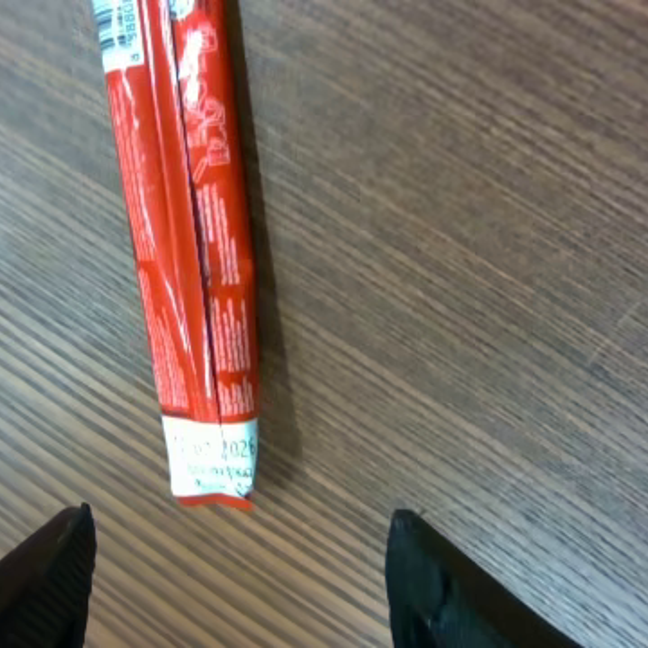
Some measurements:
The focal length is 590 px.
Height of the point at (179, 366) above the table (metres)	0.016
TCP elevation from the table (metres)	0.058
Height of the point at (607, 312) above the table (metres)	0.000
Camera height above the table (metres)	0.132
